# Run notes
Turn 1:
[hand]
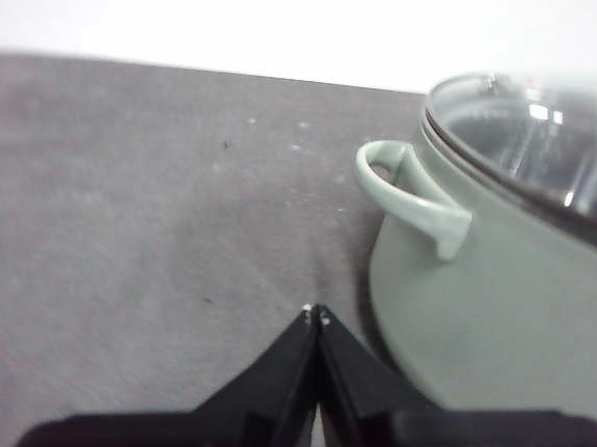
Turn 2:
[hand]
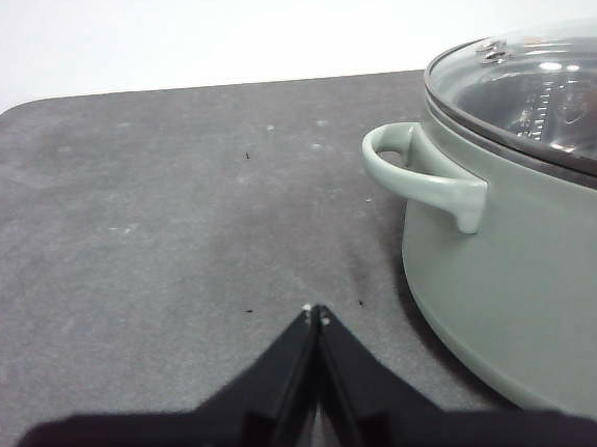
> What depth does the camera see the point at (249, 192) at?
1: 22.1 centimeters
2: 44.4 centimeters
2
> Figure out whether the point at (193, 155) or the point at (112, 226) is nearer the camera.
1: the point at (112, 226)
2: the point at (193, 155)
1
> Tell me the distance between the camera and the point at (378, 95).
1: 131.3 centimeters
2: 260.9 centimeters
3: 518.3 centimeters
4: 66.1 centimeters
4
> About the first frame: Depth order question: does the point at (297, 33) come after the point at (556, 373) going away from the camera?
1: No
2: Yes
2
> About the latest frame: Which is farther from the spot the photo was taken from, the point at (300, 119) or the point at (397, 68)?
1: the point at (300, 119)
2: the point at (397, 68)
2
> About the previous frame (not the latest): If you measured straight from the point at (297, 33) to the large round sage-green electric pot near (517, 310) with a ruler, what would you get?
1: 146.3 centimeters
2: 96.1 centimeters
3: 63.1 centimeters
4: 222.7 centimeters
3
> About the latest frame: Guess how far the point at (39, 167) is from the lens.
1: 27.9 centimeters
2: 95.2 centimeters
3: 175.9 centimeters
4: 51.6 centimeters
4
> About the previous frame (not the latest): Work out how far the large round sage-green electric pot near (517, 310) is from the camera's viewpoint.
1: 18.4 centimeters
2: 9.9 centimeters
1
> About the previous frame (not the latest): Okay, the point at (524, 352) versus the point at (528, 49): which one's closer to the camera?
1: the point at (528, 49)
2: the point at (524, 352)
2
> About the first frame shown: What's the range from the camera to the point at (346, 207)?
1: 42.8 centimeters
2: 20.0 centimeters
1
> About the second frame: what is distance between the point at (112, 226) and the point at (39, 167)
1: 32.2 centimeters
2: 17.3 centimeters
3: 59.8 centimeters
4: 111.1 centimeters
2
